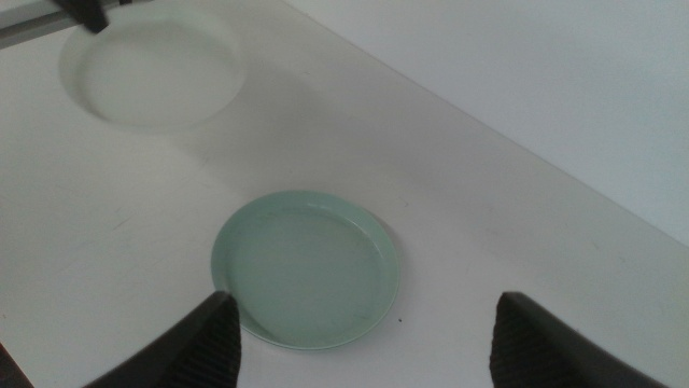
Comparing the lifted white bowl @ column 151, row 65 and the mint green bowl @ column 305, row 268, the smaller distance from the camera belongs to the mint green bowl.
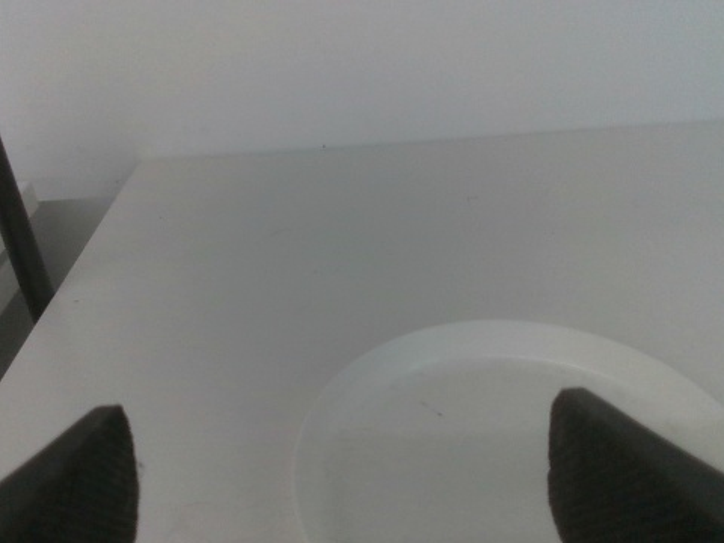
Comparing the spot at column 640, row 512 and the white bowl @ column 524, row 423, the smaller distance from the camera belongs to the spot at column 640, row 512.
